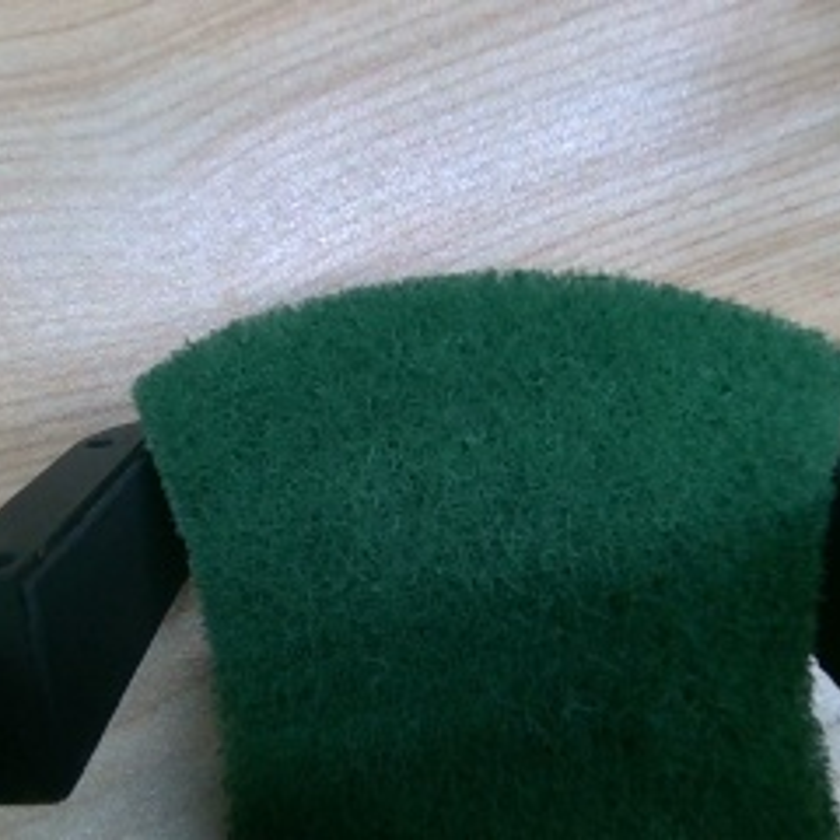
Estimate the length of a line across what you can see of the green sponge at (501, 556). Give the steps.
Actual size ≈ 5.5 cm
Edges: (190, 556), (817, 556)
Apparent size = 817 − 190 = 627 px
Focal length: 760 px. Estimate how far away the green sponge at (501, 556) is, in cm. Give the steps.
Depth = focal length × actual size ÷ apparent size = 760 × 5.5 ÷ 627 = 6.7 cm
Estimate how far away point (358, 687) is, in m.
0.065
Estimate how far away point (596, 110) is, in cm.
10.8
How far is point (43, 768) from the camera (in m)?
0.066
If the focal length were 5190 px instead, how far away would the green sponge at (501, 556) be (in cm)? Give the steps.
Depth = focal length × actual size ÷ apparent size = 5190 × 5.5 ÷ 627 = 45.5 cm
